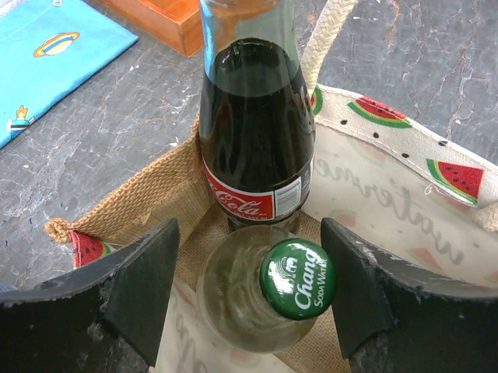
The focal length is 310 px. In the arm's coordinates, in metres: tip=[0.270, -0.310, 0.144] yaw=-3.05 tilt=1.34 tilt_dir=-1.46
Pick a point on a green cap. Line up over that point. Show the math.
Green cap: pixel (297, 277)
Going straight down, the gripper lands at: (260, 273)
Error right in the image ≈ 0.019 m
Error up in the image ≈ -0.033 m
Image right, in the arm's axes = (cos(yaw), sin(yaw)) = (cos(-3.05), sin(-3.05)) = (-0.996, -0.091)
Image up, in the arm's axes = (-sin(yaw), cos(yaw)) = (0.091, -0.996)
Move = error right × image right + error up × image up = 0.019 × (-0.996, -0.091) + (-0.033) × (0.091, -0.996) = (-0.022, 0.031) m
New position = tip + move = (0.270, -0.310) + (-0.022, 0.031) = (0.248, -0.279) m
Distance to move = √((-0.022)² + 0.031²) = 0.038 m
Lined up already (within 0.02 m)? 0.038 ≥ 0.02, so no
